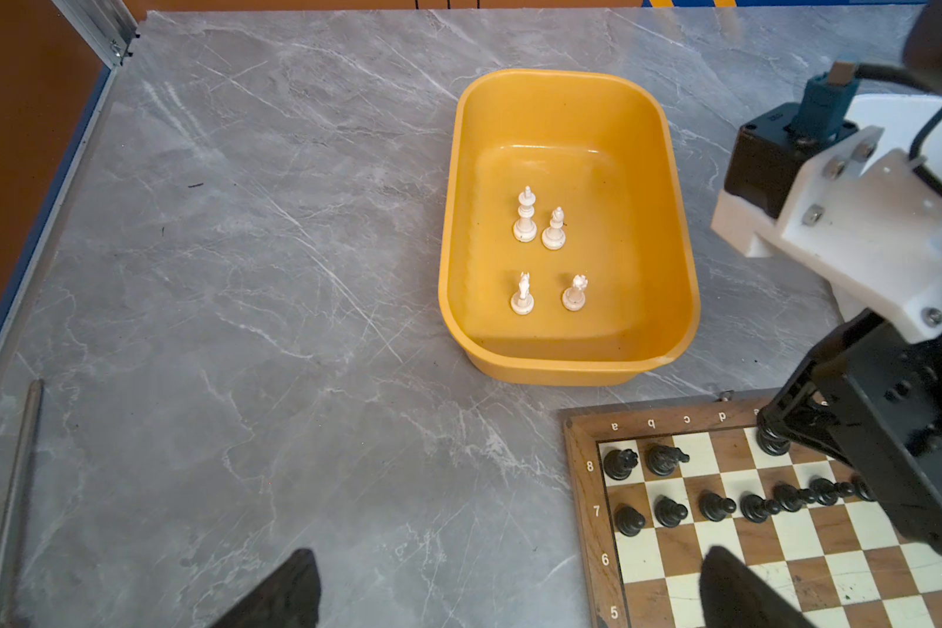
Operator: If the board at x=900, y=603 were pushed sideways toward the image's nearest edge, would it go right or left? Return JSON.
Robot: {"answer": "right"}
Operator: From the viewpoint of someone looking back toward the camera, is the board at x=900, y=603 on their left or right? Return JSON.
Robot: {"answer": "left"}
